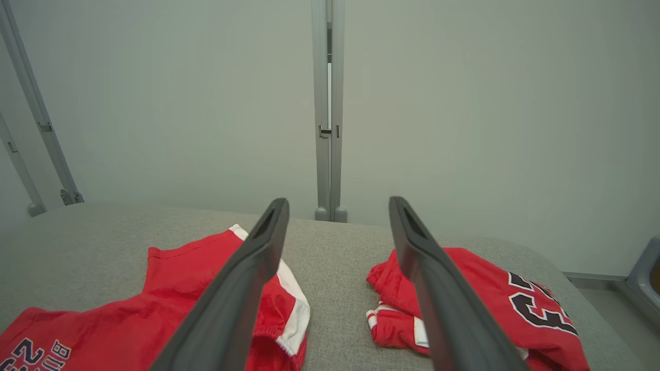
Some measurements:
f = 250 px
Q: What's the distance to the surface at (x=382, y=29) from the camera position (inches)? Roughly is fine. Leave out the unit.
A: 20
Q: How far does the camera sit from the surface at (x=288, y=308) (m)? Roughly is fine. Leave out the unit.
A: 0.25
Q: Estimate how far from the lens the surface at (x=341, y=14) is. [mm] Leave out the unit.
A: 508
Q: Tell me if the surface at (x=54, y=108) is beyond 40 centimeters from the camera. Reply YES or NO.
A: YES
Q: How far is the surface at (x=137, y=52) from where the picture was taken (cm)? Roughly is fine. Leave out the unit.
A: 65
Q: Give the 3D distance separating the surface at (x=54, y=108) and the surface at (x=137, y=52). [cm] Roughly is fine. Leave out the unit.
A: 38
